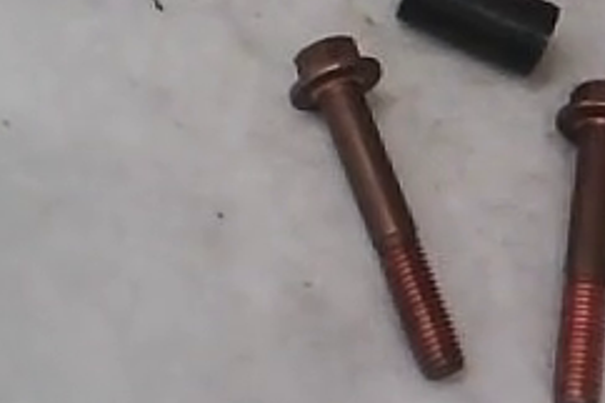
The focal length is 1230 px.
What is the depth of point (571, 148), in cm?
27.6
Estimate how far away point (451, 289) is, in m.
0.25
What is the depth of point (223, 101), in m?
0.26
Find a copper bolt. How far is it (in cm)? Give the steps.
Position in the image: (336, 81)
Edges: (317, 44), (457, 335)
Apparent span = sqrt((457 - 317)^2 + (335 - 44)^2) = 323 px
True span ≈ 6.8 cm
Distance = focal length * true span / apparent span = 1230 * 6.8 / 323 = 25.9 cm
